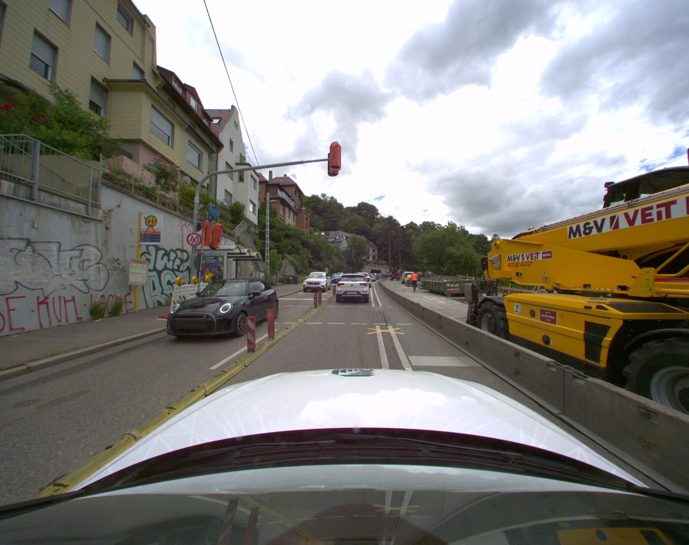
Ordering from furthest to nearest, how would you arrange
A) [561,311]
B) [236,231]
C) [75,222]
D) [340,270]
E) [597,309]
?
[340,270], [236,231], [75,222], [561,311], [597,309]

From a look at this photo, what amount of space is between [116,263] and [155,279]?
5.79 ft

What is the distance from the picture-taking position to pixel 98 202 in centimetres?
815

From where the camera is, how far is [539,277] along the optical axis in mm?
4841

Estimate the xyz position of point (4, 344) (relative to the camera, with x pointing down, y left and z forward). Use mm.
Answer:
(1451, 6922, 5174)

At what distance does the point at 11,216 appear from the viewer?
603cm

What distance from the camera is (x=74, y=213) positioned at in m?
7.37

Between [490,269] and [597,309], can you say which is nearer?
[597,309]

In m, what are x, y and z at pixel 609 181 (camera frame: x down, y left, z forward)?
(-1.45, -4.31, 4.27)

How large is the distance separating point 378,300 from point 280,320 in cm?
752

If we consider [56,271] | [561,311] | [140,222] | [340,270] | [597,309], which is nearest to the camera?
[597,309]

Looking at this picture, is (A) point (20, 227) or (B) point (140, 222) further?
(B) point (140, 222)

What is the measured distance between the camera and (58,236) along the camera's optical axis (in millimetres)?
6971

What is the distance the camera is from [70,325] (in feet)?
22.8

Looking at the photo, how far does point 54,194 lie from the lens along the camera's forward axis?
693 cm

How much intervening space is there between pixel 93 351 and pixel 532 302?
814cm

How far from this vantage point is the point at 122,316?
27.4 ft

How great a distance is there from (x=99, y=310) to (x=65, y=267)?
147 centimetres

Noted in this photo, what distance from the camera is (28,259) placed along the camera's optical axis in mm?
6298

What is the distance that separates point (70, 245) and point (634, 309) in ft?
39.1

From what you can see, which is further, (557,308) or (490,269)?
(490,269)

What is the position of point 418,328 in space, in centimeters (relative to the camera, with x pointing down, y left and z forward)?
(157, -192, 720)

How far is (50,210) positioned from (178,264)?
512 centimetres
